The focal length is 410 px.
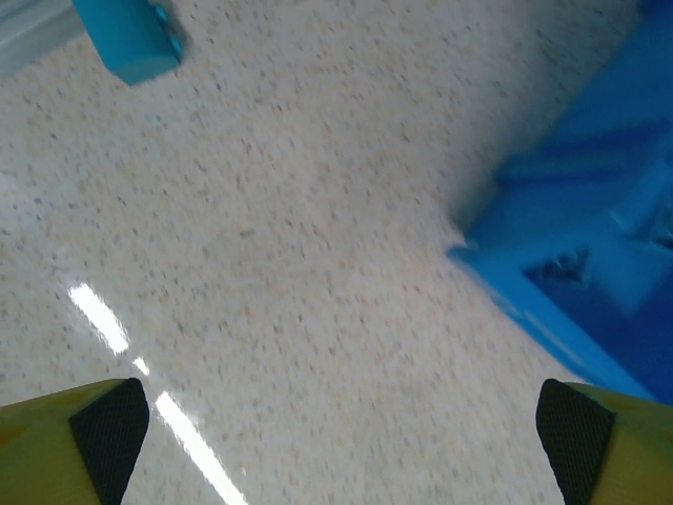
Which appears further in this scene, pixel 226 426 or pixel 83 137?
pixel 226 426

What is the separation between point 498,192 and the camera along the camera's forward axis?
0.247 m

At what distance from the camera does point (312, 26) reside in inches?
8.75

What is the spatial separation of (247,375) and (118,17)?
19.3cm

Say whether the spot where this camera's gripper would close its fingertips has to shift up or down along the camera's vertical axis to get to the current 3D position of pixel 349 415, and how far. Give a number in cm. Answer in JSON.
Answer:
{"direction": "down", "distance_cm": 6.7}

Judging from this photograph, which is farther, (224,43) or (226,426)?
(226,426)

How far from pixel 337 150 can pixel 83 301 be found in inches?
6.41

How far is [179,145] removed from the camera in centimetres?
22.0

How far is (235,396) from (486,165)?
0.204 meters

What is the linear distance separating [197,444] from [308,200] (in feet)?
0.521

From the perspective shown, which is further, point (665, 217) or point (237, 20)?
point (665, 217)

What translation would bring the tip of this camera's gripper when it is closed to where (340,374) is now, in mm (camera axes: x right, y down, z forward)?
(1, 40, 156)

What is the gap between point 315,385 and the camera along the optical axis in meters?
0.248

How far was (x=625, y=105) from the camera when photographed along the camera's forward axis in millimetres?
196

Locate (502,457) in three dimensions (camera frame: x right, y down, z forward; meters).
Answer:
(0.112, 0.138, 0.274)

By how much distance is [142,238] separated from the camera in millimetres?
223

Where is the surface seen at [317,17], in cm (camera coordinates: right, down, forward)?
(-1.1, -12.8, 22.2)

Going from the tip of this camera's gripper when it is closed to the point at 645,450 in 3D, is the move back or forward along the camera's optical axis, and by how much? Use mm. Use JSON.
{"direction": "back", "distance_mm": 30}

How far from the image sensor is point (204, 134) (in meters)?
0.221

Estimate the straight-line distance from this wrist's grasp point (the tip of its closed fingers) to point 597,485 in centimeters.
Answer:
5.1

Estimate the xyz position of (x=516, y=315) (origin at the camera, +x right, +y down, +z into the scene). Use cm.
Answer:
(9.6, 3.4, 21.7)

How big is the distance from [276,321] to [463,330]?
0.117m

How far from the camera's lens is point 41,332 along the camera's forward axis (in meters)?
0.221

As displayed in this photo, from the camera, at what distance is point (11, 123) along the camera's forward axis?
0.207 m

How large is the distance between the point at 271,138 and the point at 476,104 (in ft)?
0.401
